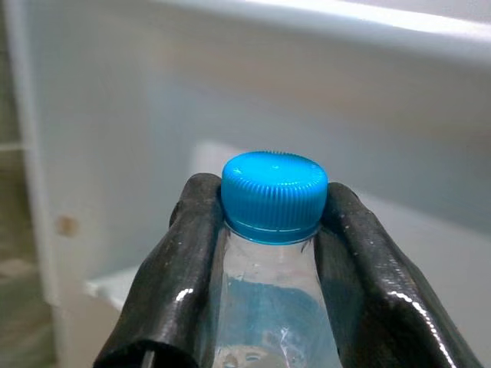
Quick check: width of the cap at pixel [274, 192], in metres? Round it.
0.03 m

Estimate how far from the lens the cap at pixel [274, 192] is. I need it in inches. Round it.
It's about 3 in away.

